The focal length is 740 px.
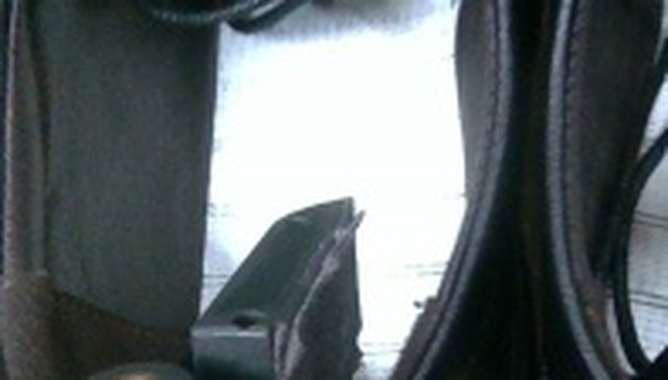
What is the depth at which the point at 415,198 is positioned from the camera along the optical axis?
17.8 cm

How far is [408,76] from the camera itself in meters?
0.186

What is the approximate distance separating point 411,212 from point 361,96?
3.3 cm

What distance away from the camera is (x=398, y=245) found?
17.6 cm

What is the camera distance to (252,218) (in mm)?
188

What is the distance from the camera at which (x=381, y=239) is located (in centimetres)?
17.8

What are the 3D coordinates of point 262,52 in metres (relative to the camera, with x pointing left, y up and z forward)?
(0.017, 0.035, 0.198)

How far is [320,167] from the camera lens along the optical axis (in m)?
0.187

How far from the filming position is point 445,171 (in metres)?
0.177

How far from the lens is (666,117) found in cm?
15.7

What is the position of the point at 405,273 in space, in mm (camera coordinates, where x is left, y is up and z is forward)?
(-17, -20, 174)

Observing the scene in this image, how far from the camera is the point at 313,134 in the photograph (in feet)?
0.622

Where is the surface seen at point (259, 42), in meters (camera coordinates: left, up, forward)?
(0.018, 0.038, 0.198)
